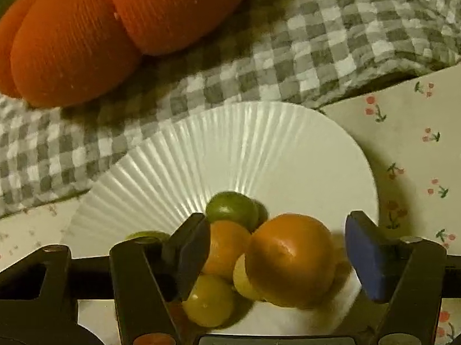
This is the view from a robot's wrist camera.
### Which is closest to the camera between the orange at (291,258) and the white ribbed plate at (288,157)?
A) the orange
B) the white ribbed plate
A

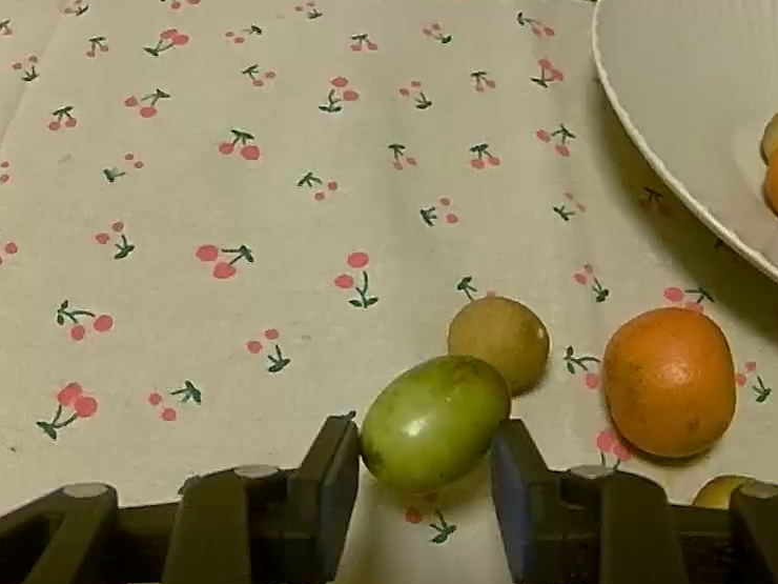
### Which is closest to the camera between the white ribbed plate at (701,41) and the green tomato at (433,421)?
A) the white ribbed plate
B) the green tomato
B

